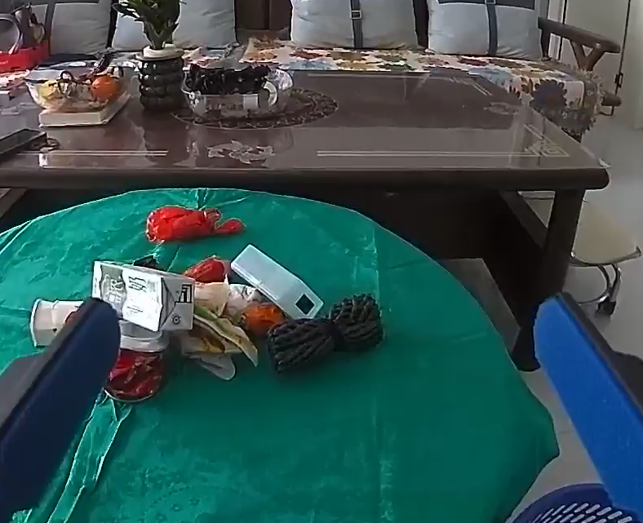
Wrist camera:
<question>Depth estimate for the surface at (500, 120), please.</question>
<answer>102.1 centimeters.</answer>
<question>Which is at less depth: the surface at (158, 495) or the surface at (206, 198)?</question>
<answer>The surface at (158, 495).</answer>
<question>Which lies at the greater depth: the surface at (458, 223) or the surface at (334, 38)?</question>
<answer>The surface at (334, 38).</answer>
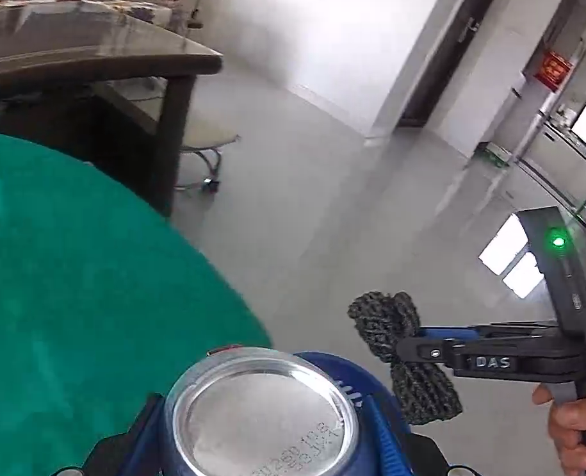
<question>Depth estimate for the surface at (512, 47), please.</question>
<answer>269.1 centimeters.</answer>
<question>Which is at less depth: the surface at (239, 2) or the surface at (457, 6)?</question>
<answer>The surface at (457, 6).</answer>
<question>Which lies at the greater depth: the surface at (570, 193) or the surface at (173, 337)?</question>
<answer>The surface at (570, 193).</answer>
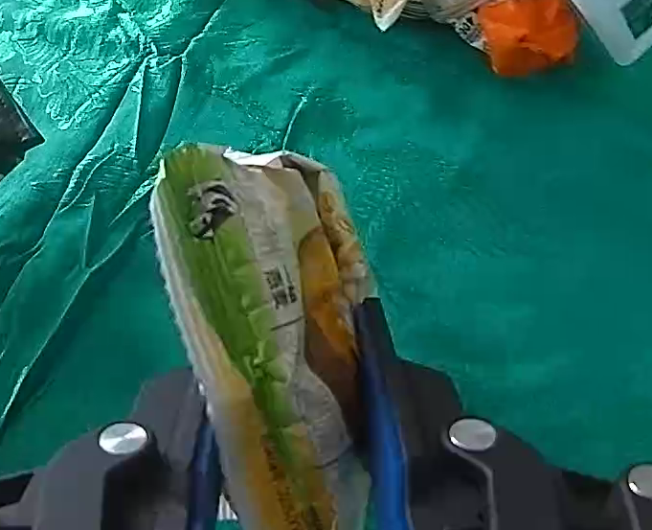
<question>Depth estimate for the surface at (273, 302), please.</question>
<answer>10.0 centimeters.</answer>
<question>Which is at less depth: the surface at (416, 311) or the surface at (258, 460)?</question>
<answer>The surface at (258, 460).</answer>
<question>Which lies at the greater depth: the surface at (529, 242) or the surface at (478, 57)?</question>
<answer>The surface at (478, 57).</answer>
